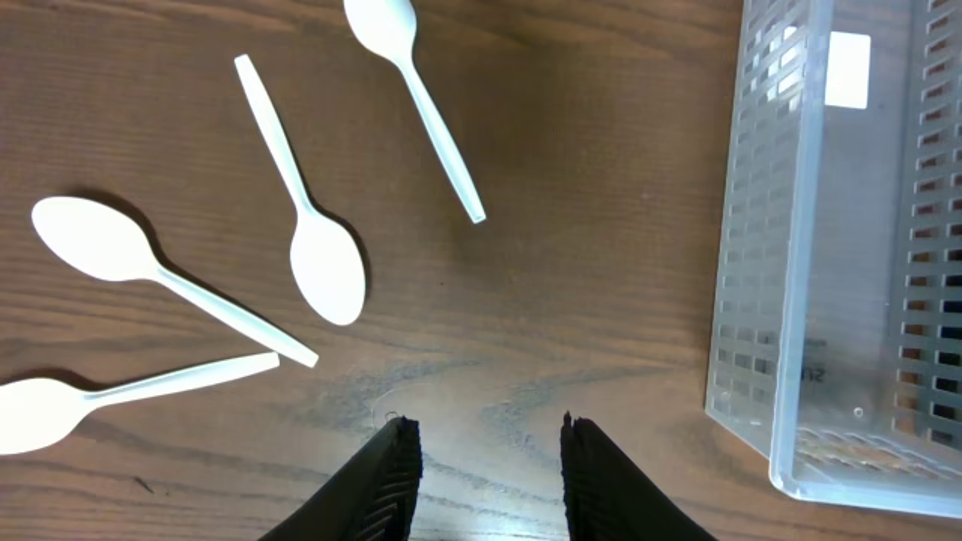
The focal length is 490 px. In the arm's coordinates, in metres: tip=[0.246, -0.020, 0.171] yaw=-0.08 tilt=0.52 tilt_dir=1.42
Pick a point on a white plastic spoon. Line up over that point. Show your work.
White plastic spoon: pixel (45, 406)
Where the gripper would land: (472, 351)
Offset right in the image ≈ -0.238 m
Offset up in the image ≈ -0.032 m
Image right, in the arm's axes = (cos(yaw), sin(yaw)) = (cos(-0.08), sin(-0.08)) = (0.997, -0.080)
Image up, in the arm's axes = (-sin(yaw), cos(yaw)) = (0.080, 0.997)
Move = offset right × image right + offset up × image up = -0.238 × (0.997, -0.080) + (-0.032) × (0.080, 0.997) = (-0.240, -0.013) m
New position = tip + move = (0.246, -0.020) + (-0.240, -0.013) = (0.006, -0.033) m
Length of the move = √((-0.240)² + (-0.013)²) = 0.240 m
Lined up to begin with (within 0.02 m)? 0.240 ≥ 0.02, so no
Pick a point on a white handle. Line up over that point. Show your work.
White handle: pixel (208, 374)
Where the gripper would land: (472, 351)
Offset right in the image ≈ -0.150 m
Offset up in the image ≈ -0.014 m
Image right, in the arm's axes = (cos(yaw), sin(yaw)) = (cos(-0.08), sin(-0.08)) = (0.997, -0.080)
Image up, in the arm's axes = (-sin(yaw), cos(yaw)) = (0.080, 0.997)
Move = offset right × image right + offset up × image up = -0.150 × (0.997, -0.080) + (-0.014) × (0.080, 0.997) = (-0.151, -0.002) m
New position = tip + move = (0.246, -0.020) + (-0.151, -0.002) = (0.095, -0.022) m
Length of the move = √((-0.151)² + (-0.002)²) = 0.151 m
Lined up to begin with (within 0.02 m)? 0.151 ≥ 0.02, so no
